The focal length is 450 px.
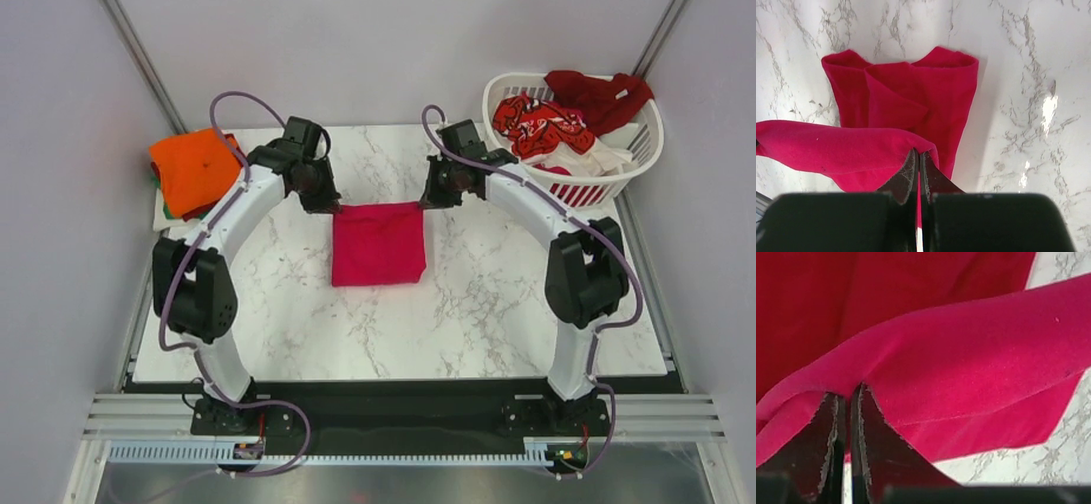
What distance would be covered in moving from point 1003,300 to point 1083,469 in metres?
0.398

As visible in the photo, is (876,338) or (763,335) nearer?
(876,338)

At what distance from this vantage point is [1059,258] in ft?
1.181

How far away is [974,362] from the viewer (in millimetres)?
169

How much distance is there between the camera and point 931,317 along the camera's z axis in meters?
0.170

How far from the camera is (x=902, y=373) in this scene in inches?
6.14

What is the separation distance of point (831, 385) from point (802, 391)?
0.011 meters

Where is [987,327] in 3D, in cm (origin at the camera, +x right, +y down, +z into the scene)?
(2.4, -2.0, 17.6)

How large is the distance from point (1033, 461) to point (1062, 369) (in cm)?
30.7

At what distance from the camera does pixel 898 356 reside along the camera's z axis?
15.6cm

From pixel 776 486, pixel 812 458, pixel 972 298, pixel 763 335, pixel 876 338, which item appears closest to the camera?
pixel 776 486

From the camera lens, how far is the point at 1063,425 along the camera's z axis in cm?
47.5

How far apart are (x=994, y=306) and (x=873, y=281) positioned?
0.101 meters

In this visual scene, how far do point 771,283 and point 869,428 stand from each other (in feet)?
0.554

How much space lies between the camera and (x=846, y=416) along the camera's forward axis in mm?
116

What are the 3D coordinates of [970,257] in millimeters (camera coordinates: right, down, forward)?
(29, -77, 286)

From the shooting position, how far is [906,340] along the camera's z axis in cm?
15.9

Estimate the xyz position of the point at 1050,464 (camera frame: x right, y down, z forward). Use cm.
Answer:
(12.9, 8.8, 50.0)

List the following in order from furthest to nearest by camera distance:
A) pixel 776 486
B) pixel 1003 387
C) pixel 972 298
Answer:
pixel 972 298 → pixel 1003 387 → pixel 776 486

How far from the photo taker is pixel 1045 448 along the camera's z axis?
479 millimetres

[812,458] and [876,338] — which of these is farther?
[876,338]

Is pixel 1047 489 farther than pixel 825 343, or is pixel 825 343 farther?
pixel 825 343

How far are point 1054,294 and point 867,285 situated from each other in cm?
11.1
